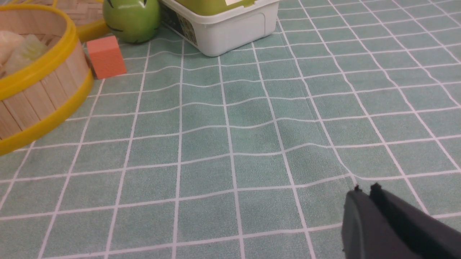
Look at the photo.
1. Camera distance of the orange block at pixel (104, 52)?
15.1 inches
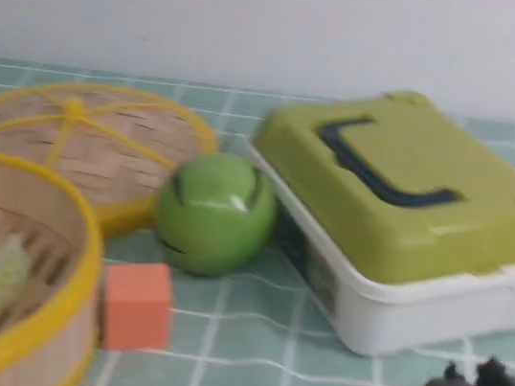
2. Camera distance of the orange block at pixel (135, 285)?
18.8 inches
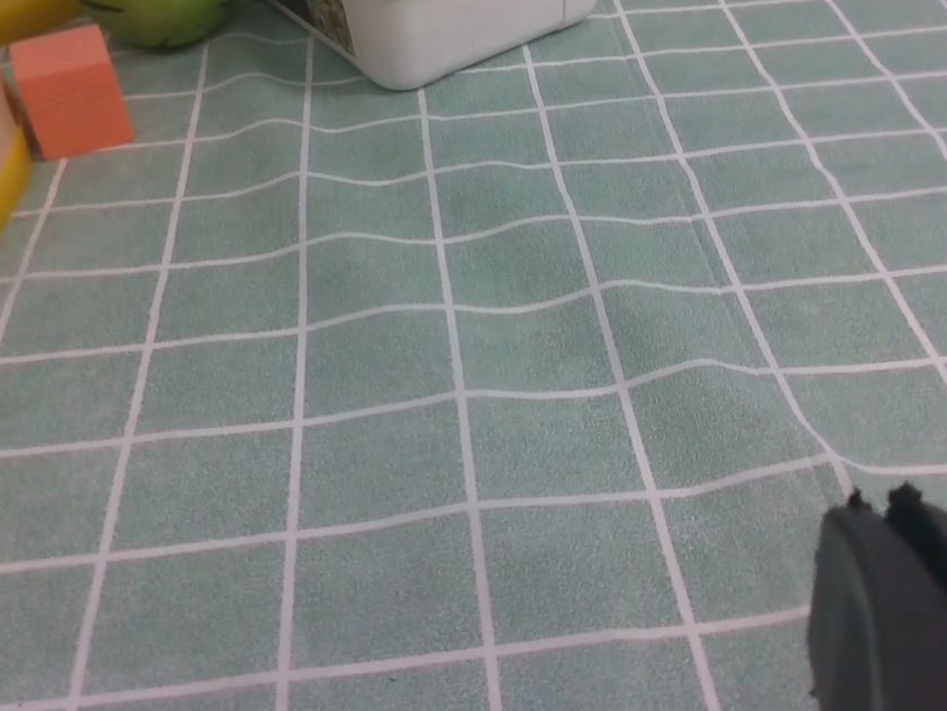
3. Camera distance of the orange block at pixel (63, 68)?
15.1 inches
